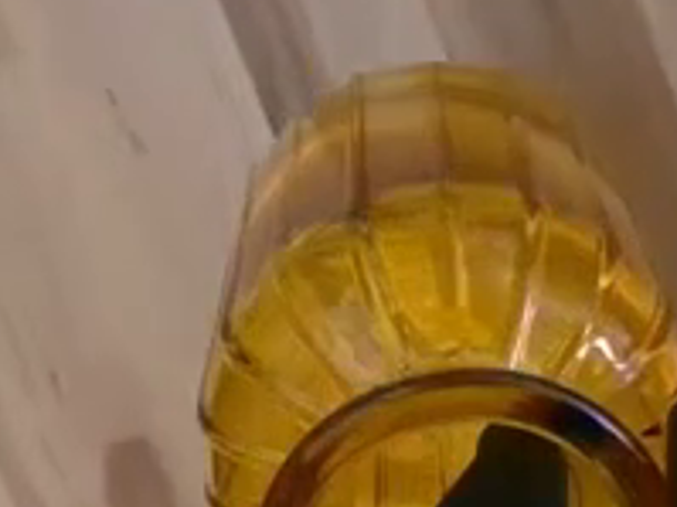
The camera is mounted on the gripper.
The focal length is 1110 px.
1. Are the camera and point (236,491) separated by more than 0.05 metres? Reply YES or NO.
YES
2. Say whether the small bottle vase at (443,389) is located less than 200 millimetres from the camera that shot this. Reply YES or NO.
YES
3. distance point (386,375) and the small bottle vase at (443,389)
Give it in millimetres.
8 millimetres
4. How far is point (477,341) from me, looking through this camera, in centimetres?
10.5 centimetres
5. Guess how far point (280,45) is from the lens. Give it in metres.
0.259 metres
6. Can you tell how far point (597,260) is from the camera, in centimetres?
11.3 centimetres
